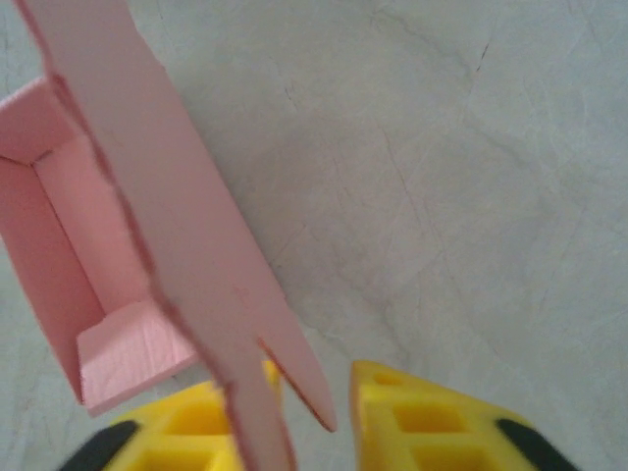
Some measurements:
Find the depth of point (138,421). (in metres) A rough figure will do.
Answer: 0.06 m
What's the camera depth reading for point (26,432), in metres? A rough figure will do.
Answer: 0.22 m
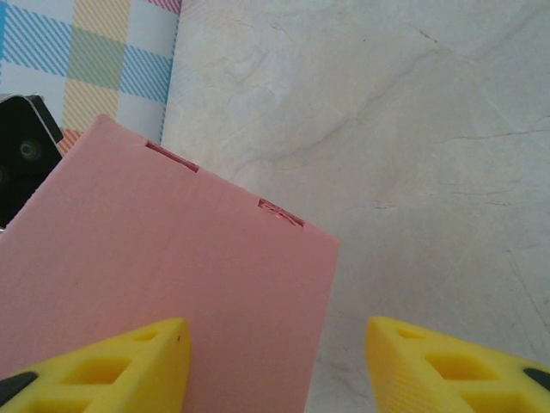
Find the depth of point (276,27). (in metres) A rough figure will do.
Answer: 0.35 m
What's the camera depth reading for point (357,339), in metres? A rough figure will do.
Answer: 0.24 m
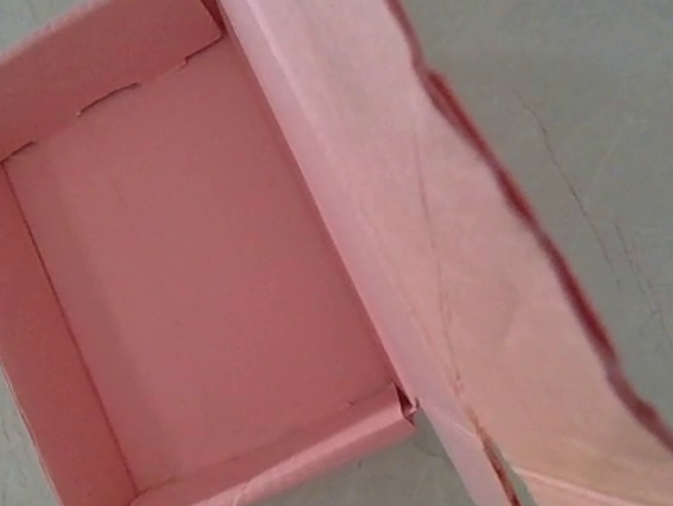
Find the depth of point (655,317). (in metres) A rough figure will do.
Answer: 0.21 m
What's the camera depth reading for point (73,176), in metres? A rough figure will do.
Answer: 0.25 m
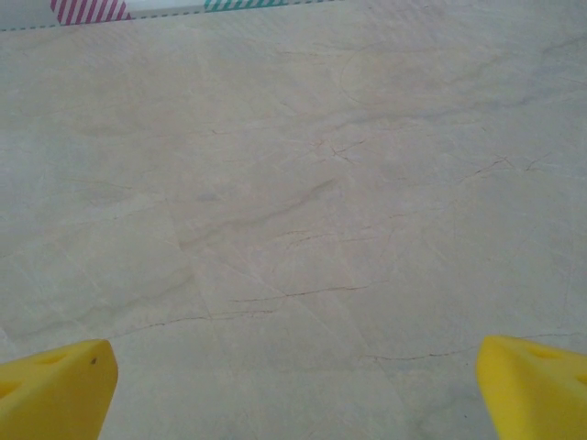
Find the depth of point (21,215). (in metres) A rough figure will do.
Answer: 0.22 m
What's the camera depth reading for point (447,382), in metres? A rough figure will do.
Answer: 0.14 m
